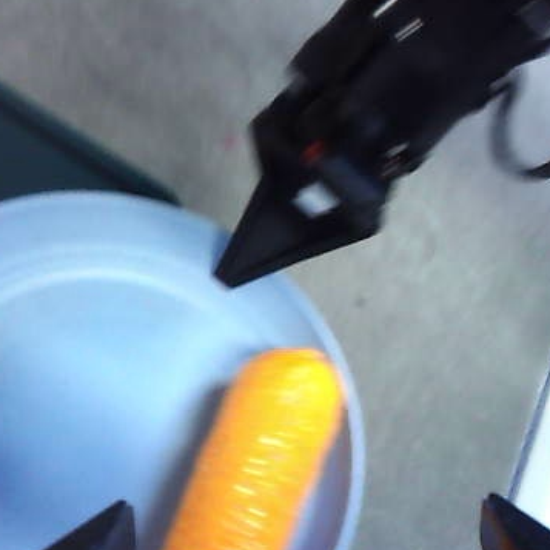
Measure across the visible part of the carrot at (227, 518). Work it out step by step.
Real size ≈ 4.8 cm
Edge pixels: (181, 500), (287, 543)
Apparent size = sqrt((287 - 181)^2 + (543 - 500)^2) = 114 px
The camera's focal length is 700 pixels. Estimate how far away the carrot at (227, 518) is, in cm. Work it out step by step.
Depth = focal length * real size / apparent size = 700 * 4.8 / 114 = 29.5 cm
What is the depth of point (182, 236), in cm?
33.0
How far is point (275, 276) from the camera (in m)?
0.344
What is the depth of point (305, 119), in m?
0.276
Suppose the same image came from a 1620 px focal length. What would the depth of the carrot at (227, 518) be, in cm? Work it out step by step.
Depth = focal length * real size / apparent size = 1620 * 4.8 / 114 = 68.2 cm
